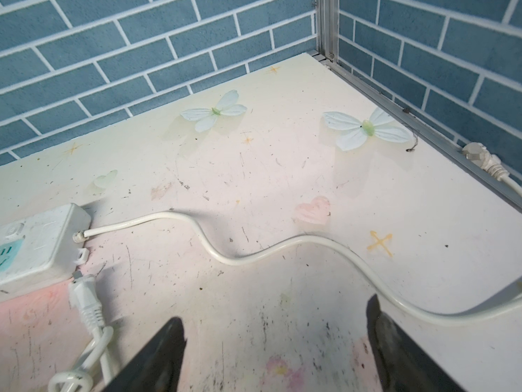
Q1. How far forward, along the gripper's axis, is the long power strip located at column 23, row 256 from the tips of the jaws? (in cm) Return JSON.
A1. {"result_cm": 11.8}

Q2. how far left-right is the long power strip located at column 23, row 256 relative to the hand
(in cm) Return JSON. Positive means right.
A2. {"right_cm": -24.9}

